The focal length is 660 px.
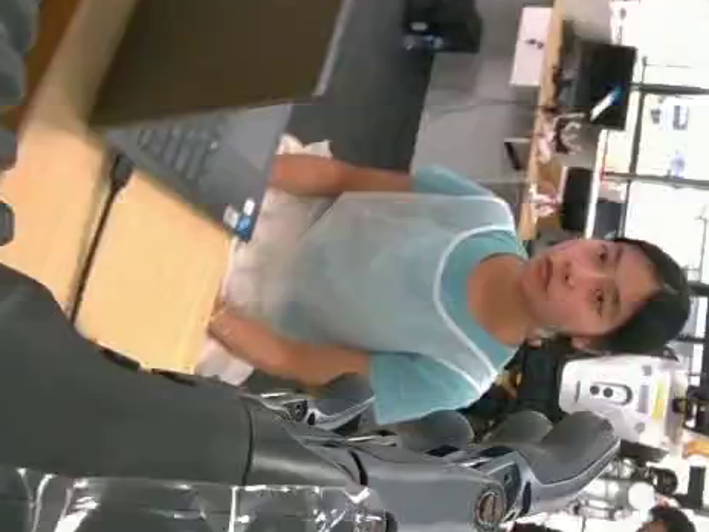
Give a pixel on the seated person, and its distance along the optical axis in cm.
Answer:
[419,289], 100.5 cm

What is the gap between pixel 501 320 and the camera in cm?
97.3

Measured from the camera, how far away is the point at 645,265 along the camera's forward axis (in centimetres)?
80.4

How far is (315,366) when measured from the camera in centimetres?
104.4

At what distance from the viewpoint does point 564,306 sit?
0.87 metres

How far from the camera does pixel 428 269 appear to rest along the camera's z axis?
997mm

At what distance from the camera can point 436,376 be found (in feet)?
3.33

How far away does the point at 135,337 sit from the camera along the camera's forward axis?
2.018 ft

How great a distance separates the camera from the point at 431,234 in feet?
3.30
